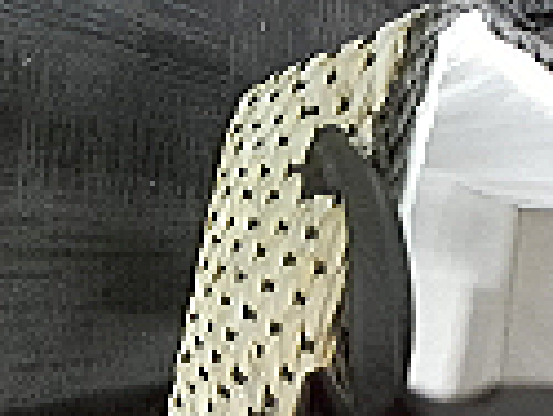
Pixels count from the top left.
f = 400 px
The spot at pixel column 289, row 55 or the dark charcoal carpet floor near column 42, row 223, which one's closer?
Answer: dark charcoal carpet floor near column 42, row 223
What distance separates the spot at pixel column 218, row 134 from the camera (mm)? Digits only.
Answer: 568
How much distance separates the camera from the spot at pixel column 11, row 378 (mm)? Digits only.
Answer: 407
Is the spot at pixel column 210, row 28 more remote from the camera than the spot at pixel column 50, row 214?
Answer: Yes
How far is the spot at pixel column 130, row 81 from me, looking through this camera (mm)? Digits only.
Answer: 485
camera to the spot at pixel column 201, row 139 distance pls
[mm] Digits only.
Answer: 552
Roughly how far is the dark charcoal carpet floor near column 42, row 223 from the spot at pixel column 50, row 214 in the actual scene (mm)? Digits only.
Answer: 13
